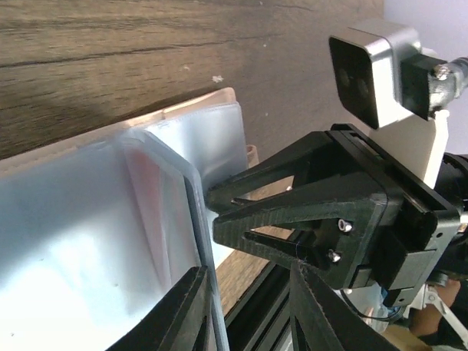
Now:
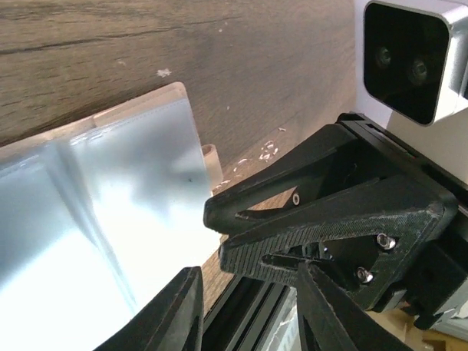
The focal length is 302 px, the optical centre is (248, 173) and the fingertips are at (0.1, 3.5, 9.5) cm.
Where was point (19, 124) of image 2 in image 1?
[110, 111]
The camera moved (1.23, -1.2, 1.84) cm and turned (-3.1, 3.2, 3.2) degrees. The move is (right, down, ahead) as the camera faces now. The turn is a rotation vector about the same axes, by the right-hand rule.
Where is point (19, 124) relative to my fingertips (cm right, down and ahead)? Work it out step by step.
In image 1: (110, 111)
Lens distortion: small
Corrected for the turn = (110, 111) rotated by (3.1, -3.2, -3.2) degrees = (83, 100)
Shift in x = 83 - 19 = 64 px
Pixels from centre = 83 - 248 = -165 px
Depth = (focal length · move right - pixels from centre · move ahead) / shift = (302 · 1.23 - (-165) · 1.84) / 64 = (371.46 - (-303.6)) / 64 = 675.06 / 64 = 10.5 cm
Right of the camera ≈ -8.1 cm
Down from the camera ≈ -1.8 cm
From the fingertips = (right, down, depth) - fingertips = (-8.1, -1.8, 10.5) - (0.1, 3.5, 9.5) = (-8.2, -5.3, 1.0) cm
Between the fingers? no
